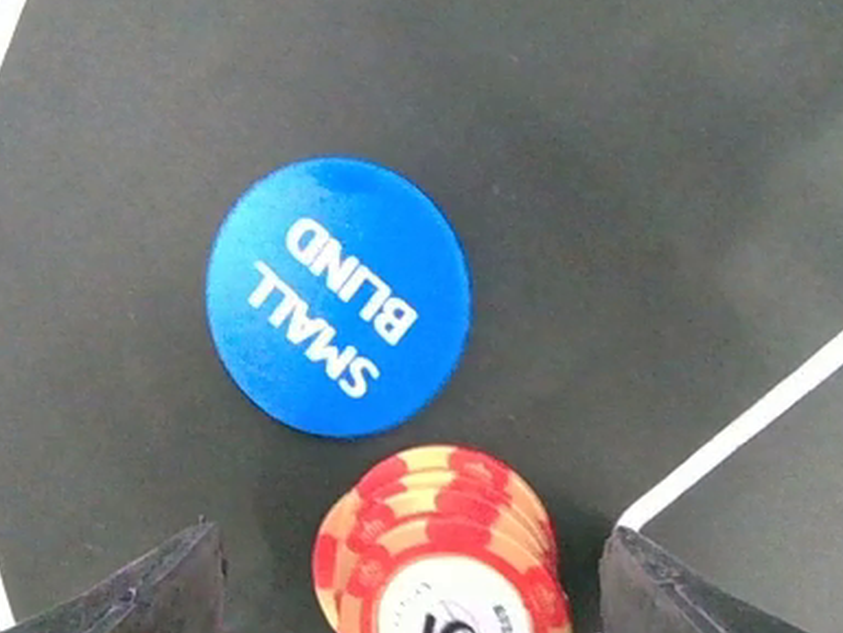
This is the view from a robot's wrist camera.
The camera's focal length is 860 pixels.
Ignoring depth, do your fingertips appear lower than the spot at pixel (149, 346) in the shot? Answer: yes
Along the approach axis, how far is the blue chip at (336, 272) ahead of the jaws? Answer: about 1.5 inches
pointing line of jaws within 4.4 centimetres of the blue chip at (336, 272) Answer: yes
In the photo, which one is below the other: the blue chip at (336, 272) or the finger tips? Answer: the finger tips
